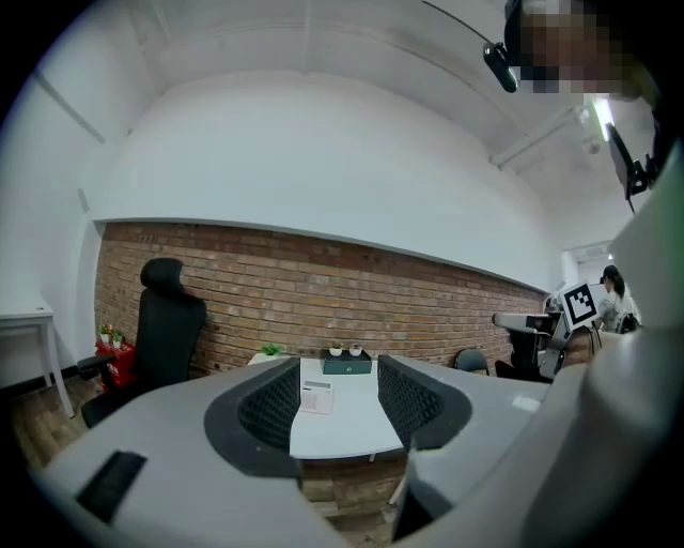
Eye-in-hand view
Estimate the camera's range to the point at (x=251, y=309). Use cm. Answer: Its depth is about 83.3 centimetres.
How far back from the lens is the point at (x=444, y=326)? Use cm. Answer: 105.6 centimetres.
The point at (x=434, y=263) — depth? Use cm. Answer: Roughly 108.1 centimetres.
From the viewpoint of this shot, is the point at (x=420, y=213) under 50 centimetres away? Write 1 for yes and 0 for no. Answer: 0
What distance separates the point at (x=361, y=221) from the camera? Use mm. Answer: The camera is 832 millimetres from the point at (x=361, y=221).
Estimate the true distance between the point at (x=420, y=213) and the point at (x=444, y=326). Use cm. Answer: Looks like 83.1 centimetres.
